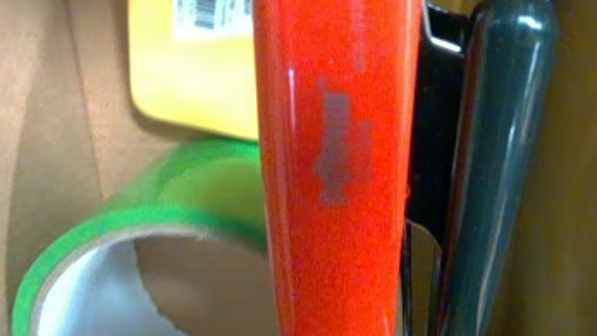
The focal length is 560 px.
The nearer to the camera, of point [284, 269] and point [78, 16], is point [284, 269].
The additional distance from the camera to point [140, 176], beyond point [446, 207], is 10.7 centimetres.
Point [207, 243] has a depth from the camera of 18.3 centimetres.
